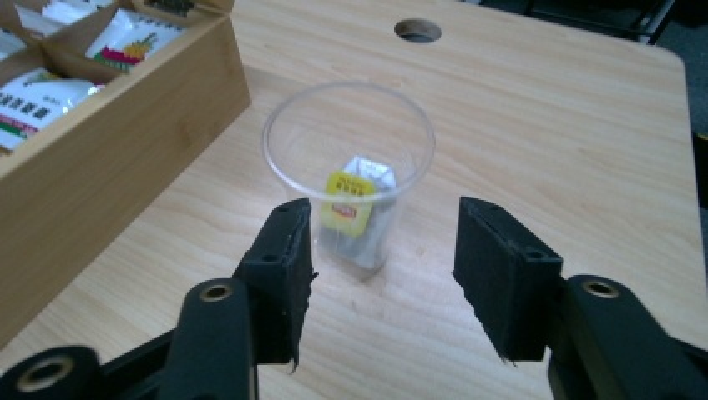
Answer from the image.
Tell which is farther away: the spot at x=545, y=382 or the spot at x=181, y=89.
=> spot at x=181, y=89
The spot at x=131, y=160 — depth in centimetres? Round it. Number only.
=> 21
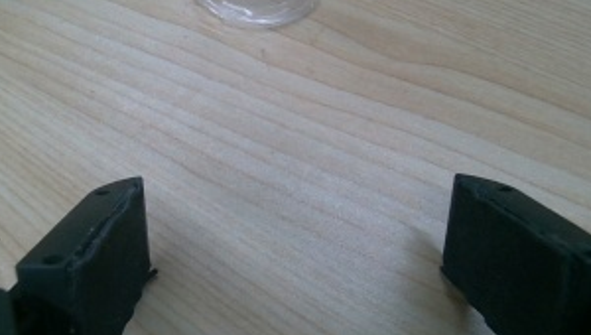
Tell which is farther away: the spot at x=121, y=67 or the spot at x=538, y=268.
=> spot at x=121, y=67
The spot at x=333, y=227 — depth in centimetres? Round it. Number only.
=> 11
